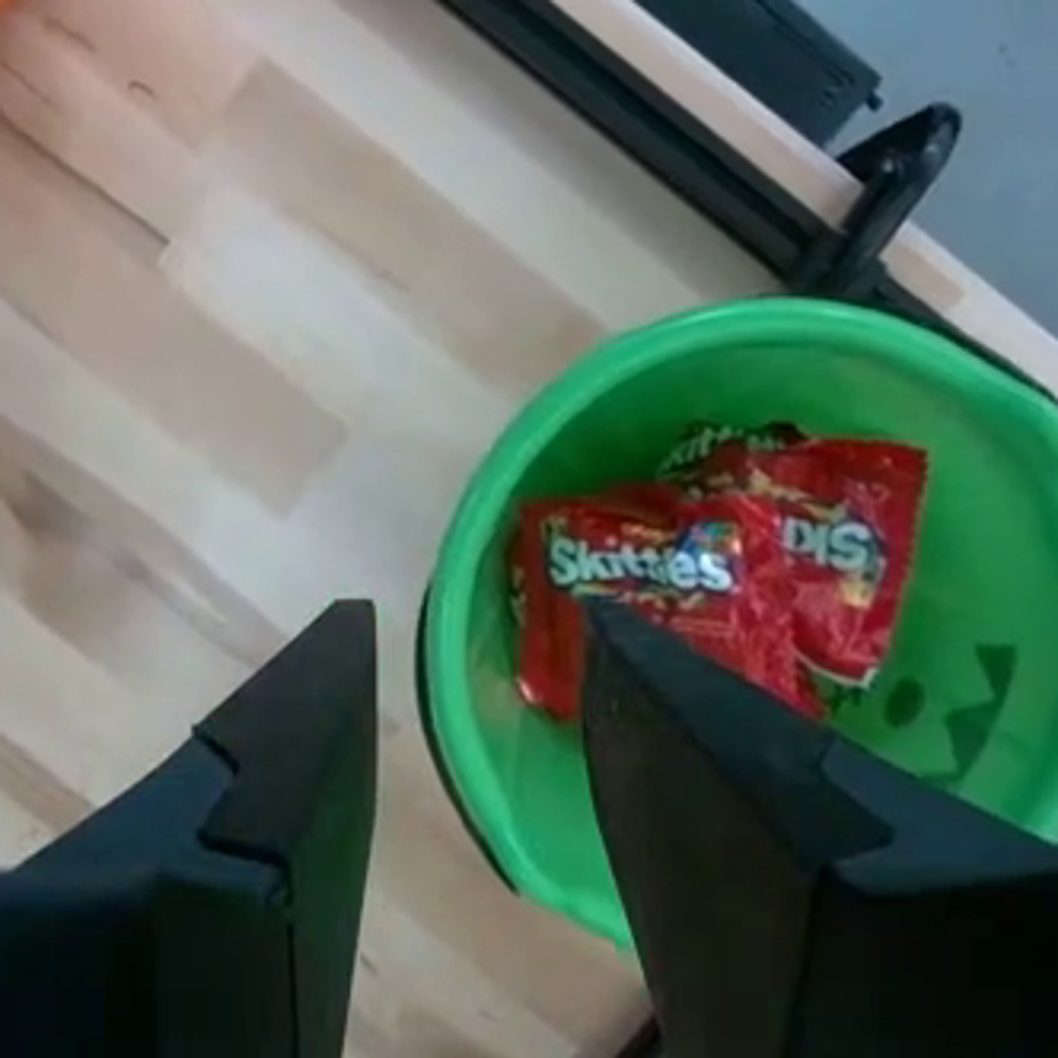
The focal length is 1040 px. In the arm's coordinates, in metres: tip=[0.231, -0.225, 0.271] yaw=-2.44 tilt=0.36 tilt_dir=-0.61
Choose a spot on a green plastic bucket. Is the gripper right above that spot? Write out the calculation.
Green plastic bucket: at (989, 712)
Spot straight below the gripper: (504, 533)
Gap right in the image: about 0.132 m
Gap up in the image: about -0.046 m
Image right, in the arm's axes = (cos(yaw), sin(yaw)) = (cos(-2.44), sin(-2.44)) = (-0.764, -0.645)
Image up, in the arm's axes = (-sin(yaw), cos(yaw)) = (0.645, -0.764)
Move = gap right * image right + gap up * image up = 0.132 * (-0.764, -0.645) + (-0.046) * (0.645, -0.764) = (-0.131, -0.050) m
Goal = tip + move = (0.231, -0.225) + (-0.131, -0.050) = (0.100, -0.275) m
Length of the move = sqrt((-0.131)^2 + (-0.050)^2) = 0.140 m
Lined up (within 0.02 m)? 0.140 >= 0.02, so no
